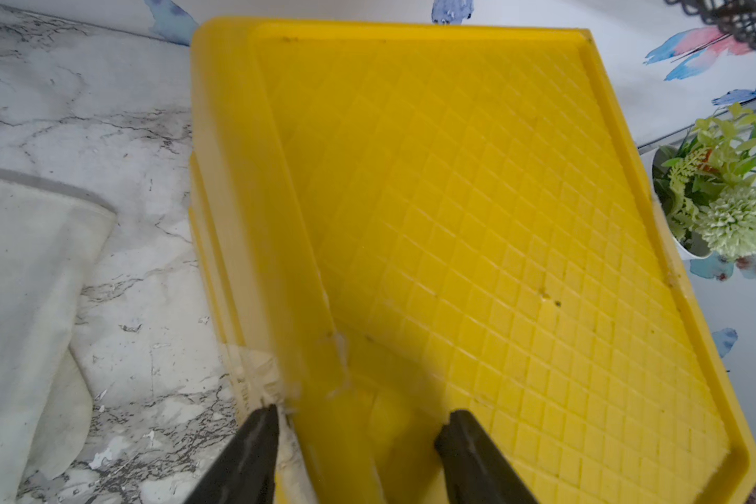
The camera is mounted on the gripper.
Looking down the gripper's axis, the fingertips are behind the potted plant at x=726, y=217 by 24.2 centimetres.
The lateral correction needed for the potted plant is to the right.
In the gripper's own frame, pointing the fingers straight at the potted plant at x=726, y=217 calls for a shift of 35.5 centimetres to the right and 5.7 centimetres down.
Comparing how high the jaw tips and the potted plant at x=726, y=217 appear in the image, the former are lower.
